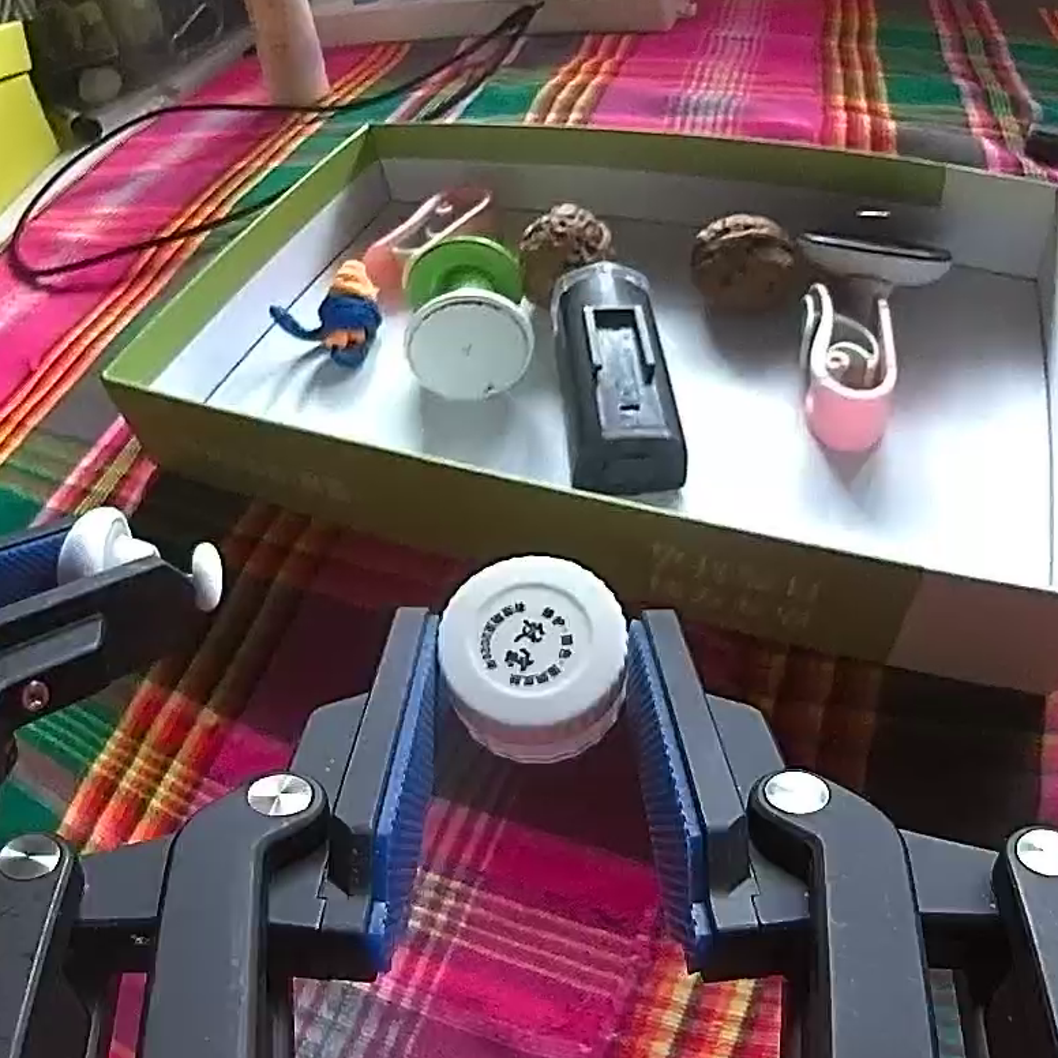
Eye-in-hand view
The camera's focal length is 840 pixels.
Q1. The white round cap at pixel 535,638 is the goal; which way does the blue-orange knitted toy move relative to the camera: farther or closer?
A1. Closer.

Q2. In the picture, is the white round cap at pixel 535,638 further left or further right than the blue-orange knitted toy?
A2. Right.

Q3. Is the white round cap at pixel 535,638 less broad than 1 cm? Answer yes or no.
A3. No.

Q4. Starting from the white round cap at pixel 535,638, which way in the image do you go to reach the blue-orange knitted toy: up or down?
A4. Up.

